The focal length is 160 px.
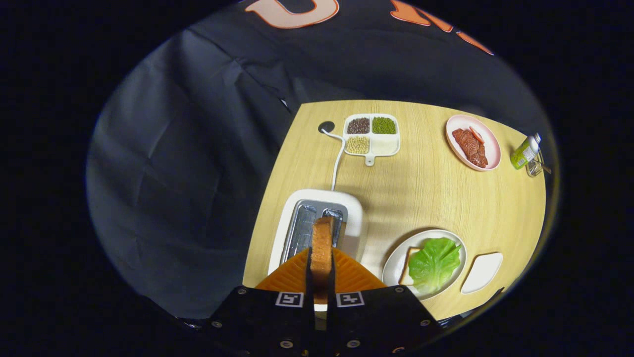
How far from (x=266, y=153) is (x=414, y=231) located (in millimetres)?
772

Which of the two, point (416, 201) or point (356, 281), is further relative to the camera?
point (416, 201)

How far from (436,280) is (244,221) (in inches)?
32.57

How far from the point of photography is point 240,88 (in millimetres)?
545

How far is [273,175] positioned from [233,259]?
0.597 m

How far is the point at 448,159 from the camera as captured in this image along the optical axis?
13.00 inches

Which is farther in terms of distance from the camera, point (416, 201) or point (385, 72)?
point (385, 72)

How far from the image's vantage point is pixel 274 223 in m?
0.436

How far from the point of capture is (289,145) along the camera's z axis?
20.69 inches

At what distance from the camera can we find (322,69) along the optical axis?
51.7cm

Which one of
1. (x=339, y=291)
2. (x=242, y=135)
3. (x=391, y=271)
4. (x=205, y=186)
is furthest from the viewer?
(x=242, y=135)

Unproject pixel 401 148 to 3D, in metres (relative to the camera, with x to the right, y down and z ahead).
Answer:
(0.215, -0.110, 0.388)

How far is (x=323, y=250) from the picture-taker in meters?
0.114

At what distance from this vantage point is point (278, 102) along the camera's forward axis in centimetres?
72.7

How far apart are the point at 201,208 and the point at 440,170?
86.5 centimetres

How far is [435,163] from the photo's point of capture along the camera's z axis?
0.341 m

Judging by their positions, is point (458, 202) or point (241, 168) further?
point (241, 168)

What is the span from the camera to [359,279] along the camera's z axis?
0.088 m

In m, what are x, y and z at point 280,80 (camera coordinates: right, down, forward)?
(-0.201, -0.588, 0.623)

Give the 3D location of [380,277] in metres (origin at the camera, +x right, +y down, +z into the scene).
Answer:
(0.131, 0.238, 0.292)

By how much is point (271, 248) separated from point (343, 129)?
444 millimetres

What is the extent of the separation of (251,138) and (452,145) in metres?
0.815

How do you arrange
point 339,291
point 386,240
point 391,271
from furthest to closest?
1. point 386,240
2. point 391,271
3. point 339,291
